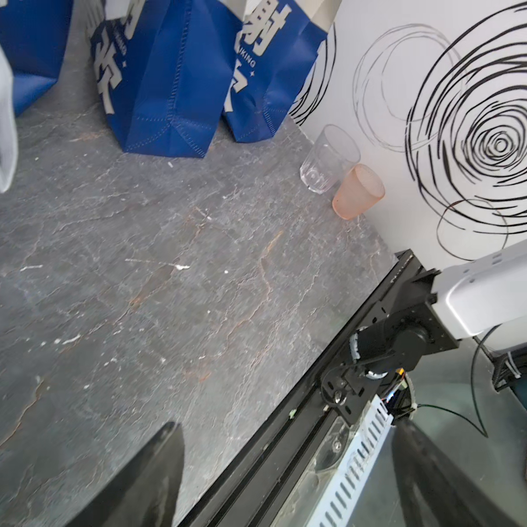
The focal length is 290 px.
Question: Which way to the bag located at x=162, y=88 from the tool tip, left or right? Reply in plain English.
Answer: To line up with the bag located at x=162, y=88, the gripper must shift left.

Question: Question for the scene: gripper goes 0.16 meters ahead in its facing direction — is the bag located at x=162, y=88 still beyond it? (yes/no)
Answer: yes

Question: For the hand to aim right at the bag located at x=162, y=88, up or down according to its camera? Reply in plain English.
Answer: To face the bag located at x=162, y=88 head-on, the arm should shift in its camera frame up.

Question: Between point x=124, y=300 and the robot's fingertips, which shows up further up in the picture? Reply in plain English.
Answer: Point x=124, y=300 is further up in the picture.

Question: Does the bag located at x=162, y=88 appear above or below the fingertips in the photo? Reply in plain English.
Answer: In the photo, the bag located at x=162, y=88 is above the fingertips.

